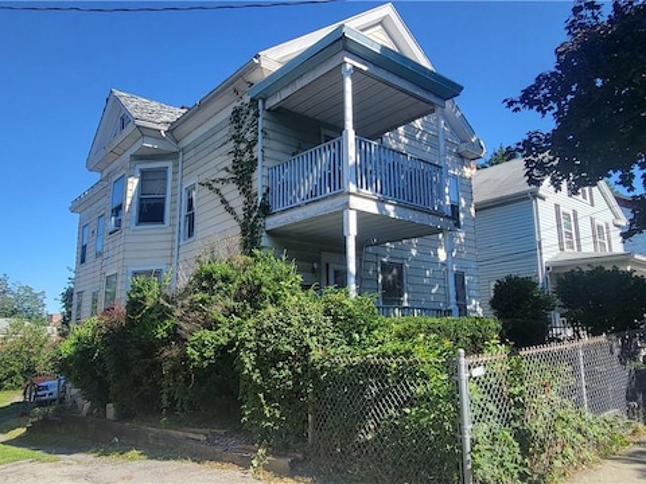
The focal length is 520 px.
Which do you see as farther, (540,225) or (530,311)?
(540,225)

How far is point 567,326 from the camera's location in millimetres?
16332

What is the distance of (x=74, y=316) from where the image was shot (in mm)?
21452

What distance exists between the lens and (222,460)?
7.27 metres

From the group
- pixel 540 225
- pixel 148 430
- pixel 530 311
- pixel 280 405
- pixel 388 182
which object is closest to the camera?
pixel 280 405

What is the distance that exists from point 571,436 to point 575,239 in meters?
22.1

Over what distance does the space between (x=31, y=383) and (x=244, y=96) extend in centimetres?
1708

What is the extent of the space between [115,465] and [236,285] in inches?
131

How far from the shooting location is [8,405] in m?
26.6

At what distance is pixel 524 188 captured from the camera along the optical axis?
77.7 feet

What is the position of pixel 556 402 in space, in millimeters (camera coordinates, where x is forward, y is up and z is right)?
(5809, -1779, 2581)

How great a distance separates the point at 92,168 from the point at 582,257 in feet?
66.8

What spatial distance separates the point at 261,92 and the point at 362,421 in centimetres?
870

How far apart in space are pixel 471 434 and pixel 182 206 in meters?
12.2

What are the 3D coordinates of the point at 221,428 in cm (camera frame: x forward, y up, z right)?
(845, -305, -167)

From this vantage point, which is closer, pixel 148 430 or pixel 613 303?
pixel 148 430

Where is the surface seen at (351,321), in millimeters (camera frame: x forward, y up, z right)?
(7608, -1171, 420)

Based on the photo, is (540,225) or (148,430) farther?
(540,225)

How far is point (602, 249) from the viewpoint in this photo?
1095 inches

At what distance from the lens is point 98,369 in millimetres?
12130

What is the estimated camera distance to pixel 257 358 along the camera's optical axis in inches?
282

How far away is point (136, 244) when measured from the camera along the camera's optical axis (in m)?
15.5

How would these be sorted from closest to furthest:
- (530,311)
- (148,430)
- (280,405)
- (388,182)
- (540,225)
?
(280,405)
(148,430)
(388,182)
(530,311)
(540,225)
